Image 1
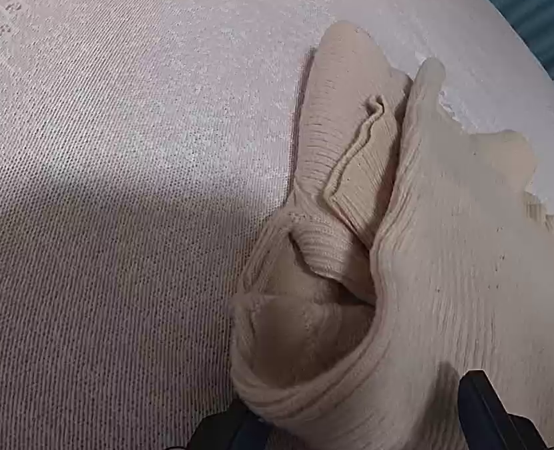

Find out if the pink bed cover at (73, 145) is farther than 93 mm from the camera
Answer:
Yep.
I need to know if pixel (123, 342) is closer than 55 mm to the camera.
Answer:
Nope.
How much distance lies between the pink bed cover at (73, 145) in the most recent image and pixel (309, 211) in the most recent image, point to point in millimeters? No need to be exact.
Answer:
Approx. 87 mm.
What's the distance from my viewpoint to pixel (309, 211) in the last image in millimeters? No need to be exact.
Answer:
Approx. 148 mm.
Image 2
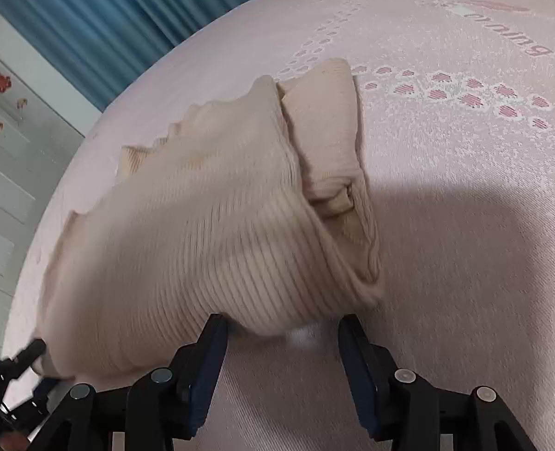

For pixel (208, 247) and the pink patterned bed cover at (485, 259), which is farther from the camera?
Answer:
Pixel (208, 247).
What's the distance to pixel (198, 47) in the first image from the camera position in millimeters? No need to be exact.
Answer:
Approx. 178 mm.
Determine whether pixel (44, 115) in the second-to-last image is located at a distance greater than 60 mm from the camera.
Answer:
Yep.
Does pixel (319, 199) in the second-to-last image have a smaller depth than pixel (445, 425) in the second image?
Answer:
Nope.
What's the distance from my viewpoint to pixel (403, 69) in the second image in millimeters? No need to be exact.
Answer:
Approx. 187 mm.
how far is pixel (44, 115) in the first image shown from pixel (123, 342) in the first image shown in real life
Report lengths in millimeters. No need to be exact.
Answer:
Approx. 80 mm.
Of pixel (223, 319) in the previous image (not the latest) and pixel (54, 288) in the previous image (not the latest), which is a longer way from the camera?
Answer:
Pixel (223, 319) in the previous image (not the latest).
